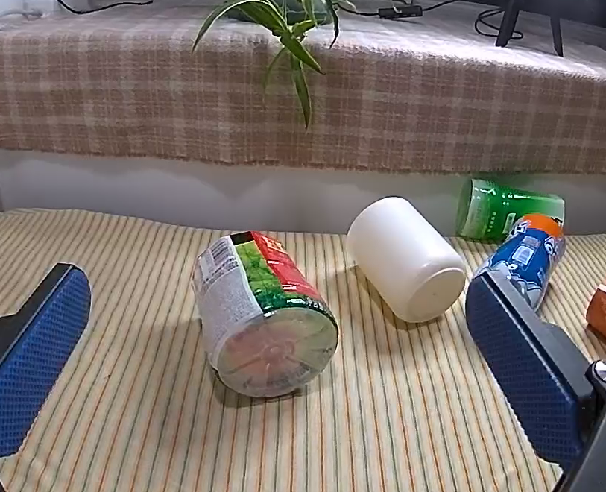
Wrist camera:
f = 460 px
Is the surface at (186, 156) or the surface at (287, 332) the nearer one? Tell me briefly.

The surface at (287, 332), it seems.

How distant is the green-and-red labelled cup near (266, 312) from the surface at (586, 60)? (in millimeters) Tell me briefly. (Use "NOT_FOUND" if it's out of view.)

~544 mm

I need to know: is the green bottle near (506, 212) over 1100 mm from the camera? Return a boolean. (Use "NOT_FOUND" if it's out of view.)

false

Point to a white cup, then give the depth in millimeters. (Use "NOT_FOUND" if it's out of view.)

(407, 271), 347 mm

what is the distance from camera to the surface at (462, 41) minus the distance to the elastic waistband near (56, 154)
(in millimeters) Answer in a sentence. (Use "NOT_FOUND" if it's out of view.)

NOT_FOUND

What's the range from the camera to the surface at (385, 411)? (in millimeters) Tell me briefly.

Looks like 305 mm.

